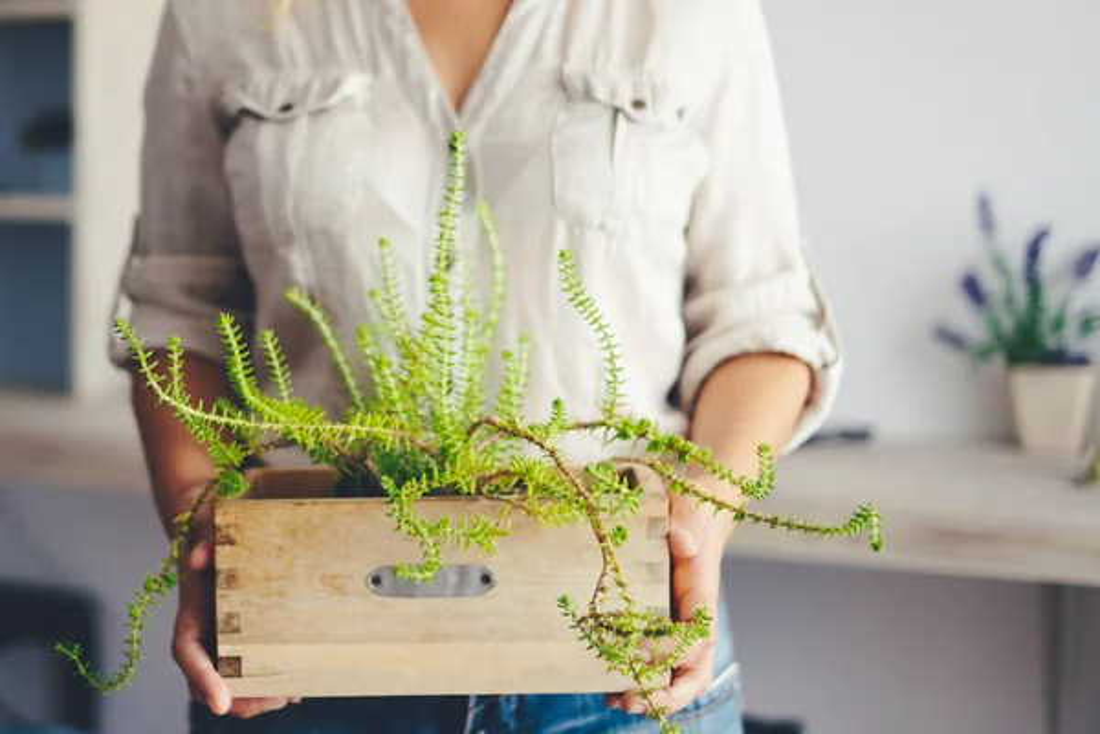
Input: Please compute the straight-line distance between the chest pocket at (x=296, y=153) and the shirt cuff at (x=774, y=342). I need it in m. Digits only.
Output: 0.37
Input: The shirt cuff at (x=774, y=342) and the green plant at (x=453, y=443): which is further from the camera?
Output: shirt cuff
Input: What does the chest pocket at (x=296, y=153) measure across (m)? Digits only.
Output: 0.10
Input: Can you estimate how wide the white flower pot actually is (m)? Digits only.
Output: 0.10
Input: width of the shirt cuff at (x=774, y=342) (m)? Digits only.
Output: 0.11
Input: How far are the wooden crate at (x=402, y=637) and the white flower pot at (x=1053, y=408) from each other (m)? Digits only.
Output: 1.38
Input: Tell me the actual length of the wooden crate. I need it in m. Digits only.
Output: 0.27
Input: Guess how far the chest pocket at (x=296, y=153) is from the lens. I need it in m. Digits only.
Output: 1.52
